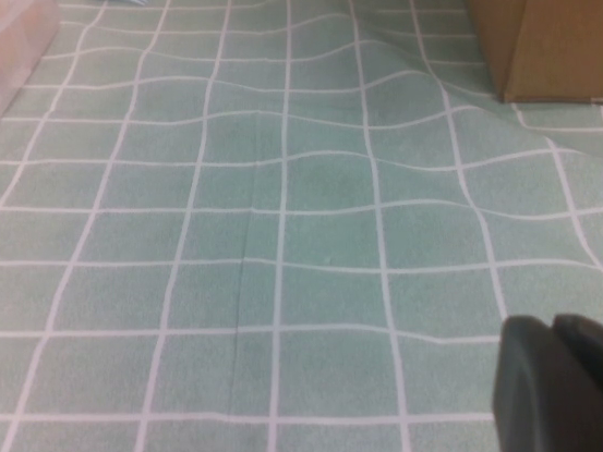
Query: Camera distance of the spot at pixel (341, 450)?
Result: 22.8cm.
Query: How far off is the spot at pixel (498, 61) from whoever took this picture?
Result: 39.8cm.
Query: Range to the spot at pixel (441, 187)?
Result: 33.3cm.
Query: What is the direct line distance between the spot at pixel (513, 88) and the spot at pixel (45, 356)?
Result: 28.9cm.
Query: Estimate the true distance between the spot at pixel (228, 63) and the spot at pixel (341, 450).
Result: 28.6cm.
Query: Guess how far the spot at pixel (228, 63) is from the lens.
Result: 43.7cm.
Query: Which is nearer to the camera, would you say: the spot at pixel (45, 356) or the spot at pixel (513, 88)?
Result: The spot at pixel (45, 356).
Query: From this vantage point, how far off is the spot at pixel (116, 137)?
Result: 37.8cm.
